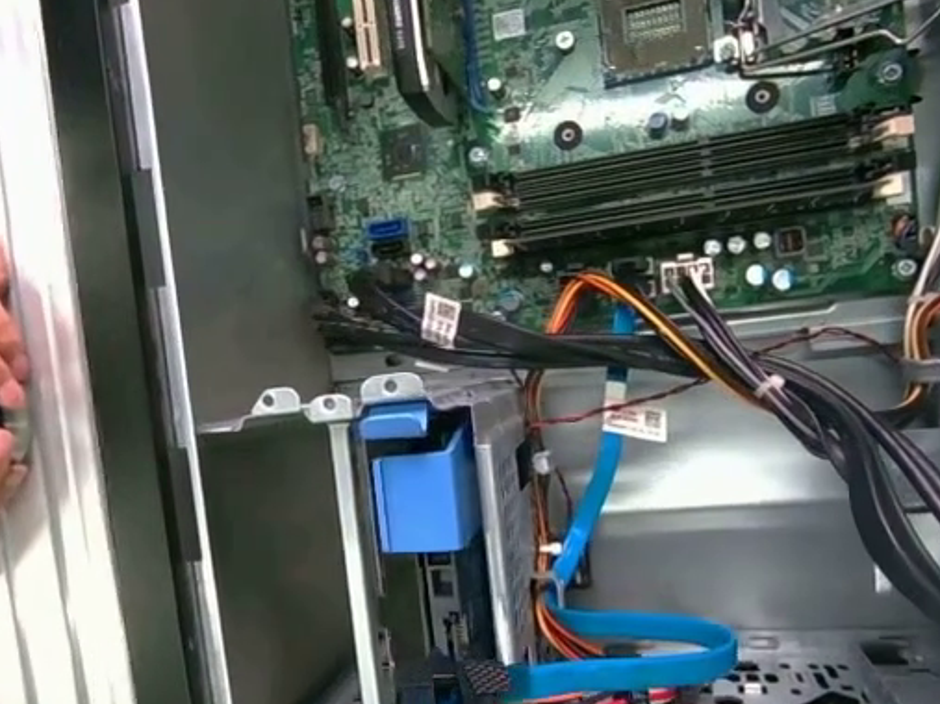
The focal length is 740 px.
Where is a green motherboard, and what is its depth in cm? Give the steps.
Location: (525, 123)
Edges: (303, 142), (911, 142)
Size in the image = 911 - 303 = 608 px
Real size ≈ 24.6 cm
Distance = focal length × real size / size in the image = 740 × 24.6 / 608 = 29.9 cm
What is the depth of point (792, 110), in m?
0.283
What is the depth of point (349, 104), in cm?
33.6
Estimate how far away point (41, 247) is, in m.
0.419
